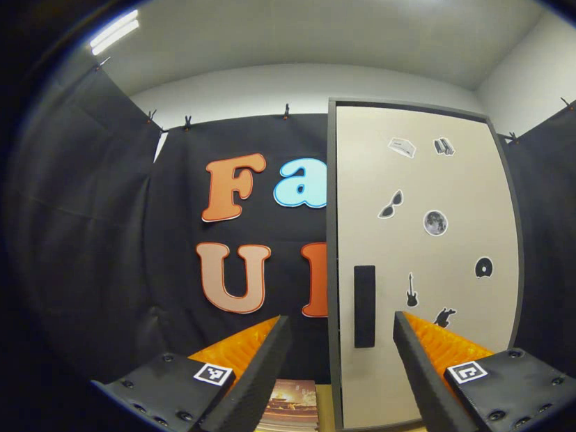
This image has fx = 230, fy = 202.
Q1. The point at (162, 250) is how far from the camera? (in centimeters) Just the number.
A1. 83.9

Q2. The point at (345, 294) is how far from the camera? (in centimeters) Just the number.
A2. 30.6

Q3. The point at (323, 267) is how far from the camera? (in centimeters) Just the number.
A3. 72.2

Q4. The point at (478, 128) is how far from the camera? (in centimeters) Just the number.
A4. 31.8

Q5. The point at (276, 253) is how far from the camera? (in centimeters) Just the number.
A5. 77.4

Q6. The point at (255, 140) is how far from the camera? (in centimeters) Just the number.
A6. 97.9

